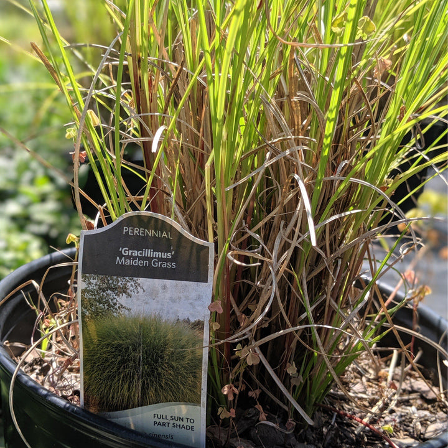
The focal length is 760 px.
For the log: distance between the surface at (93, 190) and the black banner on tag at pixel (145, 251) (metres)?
0.209 metres
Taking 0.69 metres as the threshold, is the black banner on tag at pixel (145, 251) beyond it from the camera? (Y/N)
N
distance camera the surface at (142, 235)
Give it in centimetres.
41.8 centimetres
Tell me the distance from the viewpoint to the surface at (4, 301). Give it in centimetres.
53.2 centimetres
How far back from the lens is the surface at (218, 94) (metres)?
0.383 metres
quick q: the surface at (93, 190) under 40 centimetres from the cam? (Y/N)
N
